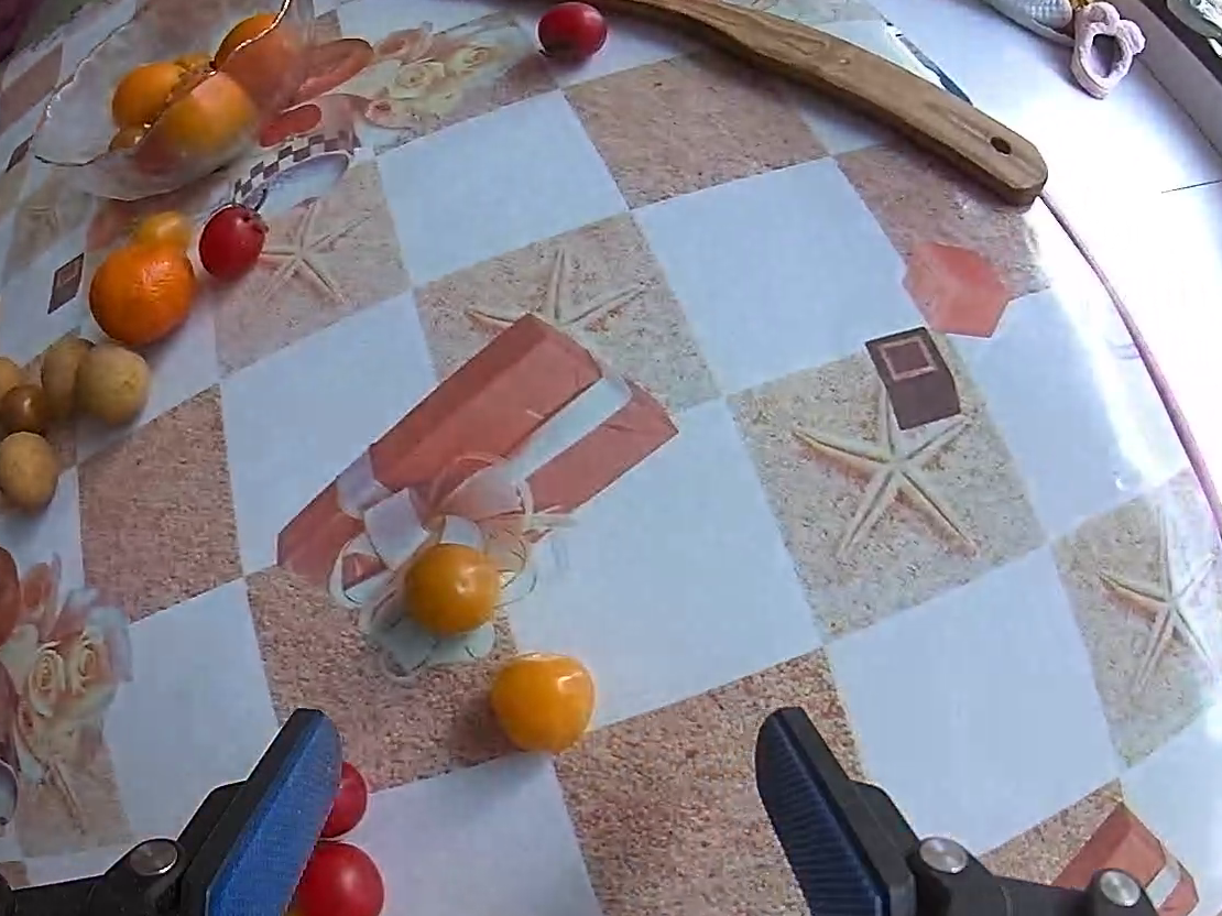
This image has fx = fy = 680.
<question>Looking at the yellow tomato, how wide is it? Reply in plain English.</question>
<answer>0.9 inches, roughly.</answer>
<question>How far back from the lens is the worktop? Reply in plain English.</question>
<answer>6.3 inches.</answer>
